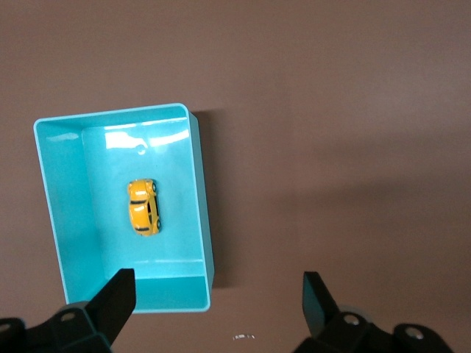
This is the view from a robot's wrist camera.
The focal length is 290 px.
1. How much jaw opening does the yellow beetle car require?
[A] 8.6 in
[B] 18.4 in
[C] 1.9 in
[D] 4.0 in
C
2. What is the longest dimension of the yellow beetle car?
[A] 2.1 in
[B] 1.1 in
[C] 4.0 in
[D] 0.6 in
C
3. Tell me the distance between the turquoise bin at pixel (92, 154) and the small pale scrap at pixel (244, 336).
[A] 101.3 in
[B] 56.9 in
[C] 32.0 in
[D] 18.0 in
D
